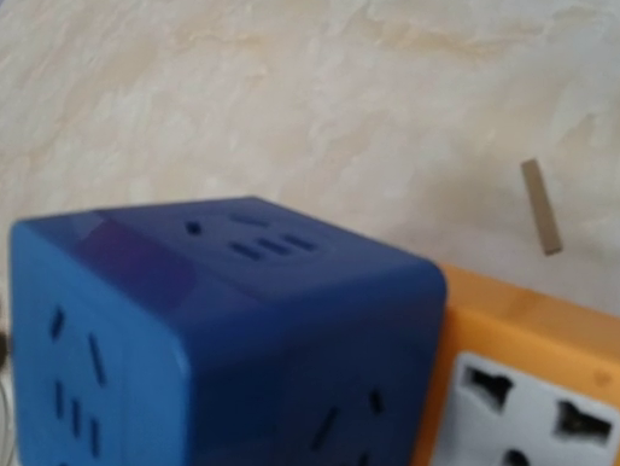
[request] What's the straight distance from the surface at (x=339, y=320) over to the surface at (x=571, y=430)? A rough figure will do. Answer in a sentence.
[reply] The distance from the surface at (x=339, y=320) to the surface at (x=571, y=430) is 2 inches.
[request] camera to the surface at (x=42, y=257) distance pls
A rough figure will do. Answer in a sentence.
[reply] Looking through the camera, the surface at (x=42, y=257) is about 4 inches away.
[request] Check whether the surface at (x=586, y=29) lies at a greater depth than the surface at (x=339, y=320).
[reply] Yes
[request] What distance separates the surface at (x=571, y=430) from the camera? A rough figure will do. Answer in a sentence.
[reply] The camera is separated from the surface at (x=571, y=430) by 4 inches.
